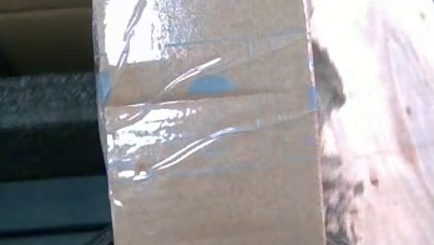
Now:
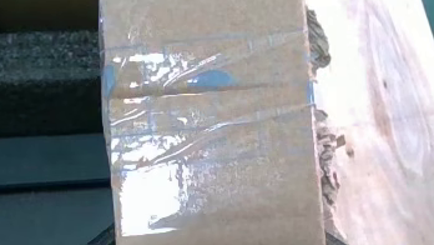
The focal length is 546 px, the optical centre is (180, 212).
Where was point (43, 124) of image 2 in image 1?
[56, 166]
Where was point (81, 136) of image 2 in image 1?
[94, 178]
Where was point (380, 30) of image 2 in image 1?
[401, 56]
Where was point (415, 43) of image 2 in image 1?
out of view
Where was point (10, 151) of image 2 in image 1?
[24, 194]
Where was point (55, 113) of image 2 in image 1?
[68, 154]
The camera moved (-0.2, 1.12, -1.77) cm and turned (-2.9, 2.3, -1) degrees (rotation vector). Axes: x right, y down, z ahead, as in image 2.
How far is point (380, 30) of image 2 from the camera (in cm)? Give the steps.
Match in image 1: (401, 56)
Lens distortion: small
With the camera's turn undone = (401, 56) rotated by (2.9, -2.3, 1) degrees = (382, 32)
Disparity in x = 382 - 380 = 2 px, too small to triangulate
Depth: about 115.9 cm
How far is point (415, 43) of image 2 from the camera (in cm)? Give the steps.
Match in image 1: out of view, so can't triangulate
Depth: about 115.8 cm
